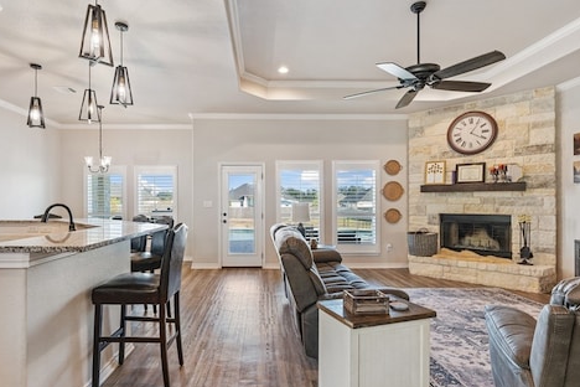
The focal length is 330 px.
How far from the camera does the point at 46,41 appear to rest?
130 inches

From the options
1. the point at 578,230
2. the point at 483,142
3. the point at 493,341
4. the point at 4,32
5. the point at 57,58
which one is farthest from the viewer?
the point at 483,142

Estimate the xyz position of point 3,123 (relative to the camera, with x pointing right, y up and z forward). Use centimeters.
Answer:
(-488, 119, 528)

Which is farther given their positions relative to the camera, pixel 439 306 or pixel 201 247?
pixel 201 247

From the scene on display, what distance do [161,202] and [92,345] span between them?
16.8ft

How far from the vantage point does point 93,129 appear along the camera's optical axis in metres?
6.99

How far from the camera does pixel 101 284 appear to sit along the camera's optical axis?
7.34ft

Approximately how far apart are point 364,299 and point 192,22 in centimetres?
283

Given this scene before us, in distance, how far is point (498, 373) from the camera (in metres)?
1.81

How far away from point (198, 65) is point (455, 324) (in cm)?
411

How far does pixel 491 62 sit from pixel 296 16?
73.3 inches

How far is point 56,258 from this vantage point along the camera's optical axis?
5.77ft

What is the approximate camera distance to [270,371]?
8.17 feet

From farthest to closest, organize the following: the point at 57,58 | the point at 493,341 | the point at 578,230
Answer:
the point at 578,230, the point at 57,58, the point at 493,341

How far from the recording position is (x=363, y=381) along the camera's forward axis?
1.85 m

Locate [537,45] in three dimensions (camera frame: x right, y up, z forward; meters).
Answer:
(3.04, 1.83, 4.38)

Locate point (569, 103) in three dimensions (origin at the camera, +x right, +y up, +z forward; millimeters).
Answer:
(3917, 1259, 5001)

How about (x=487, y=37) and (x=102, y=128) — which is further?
(x=102, y=128)

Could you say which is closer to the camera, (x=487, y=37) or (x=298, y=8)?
(x=298, y=8)

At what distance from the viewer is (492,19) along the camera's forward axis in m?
3.73

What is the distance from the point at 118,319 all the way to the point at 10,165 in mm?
4699

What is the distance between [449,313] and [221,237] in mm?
3949

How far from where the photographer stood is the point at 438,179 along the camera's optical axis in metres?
6.07
